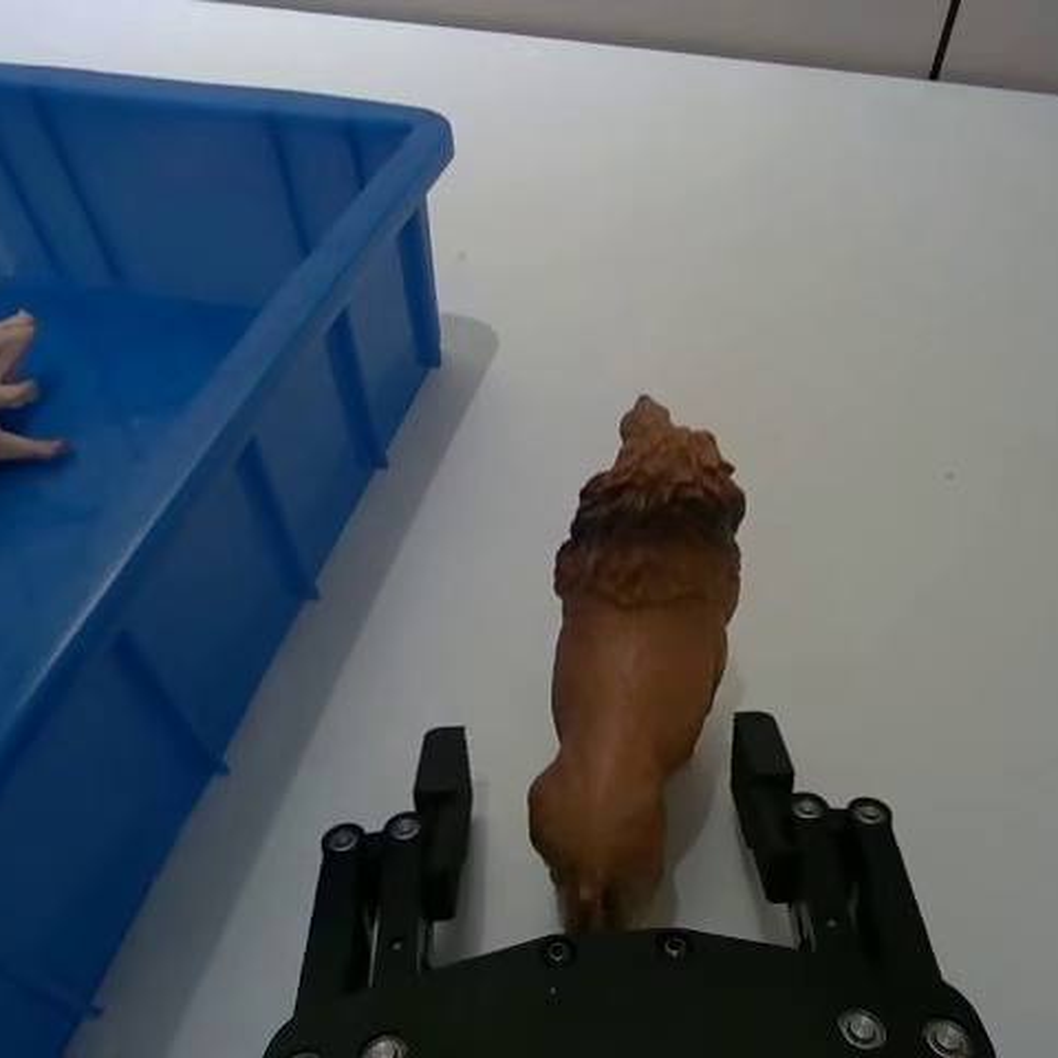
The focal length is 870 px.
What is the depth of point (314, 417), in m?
0.19
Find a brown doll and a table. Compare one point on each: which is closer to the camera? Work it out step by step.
Brown doll: pixel (635, 640), depth ≈ 14.4 cm
Table: pixel (1021, 397), depth ≈ 26.6 cm
Comparison: 14.4 < 26.6
Closer to the camera: brown doll
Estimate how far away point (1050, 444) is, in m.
0.25
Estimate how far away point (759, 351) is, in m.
0.28
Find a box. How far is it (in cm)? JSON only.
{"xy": [349, 133], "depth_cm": 23.6}
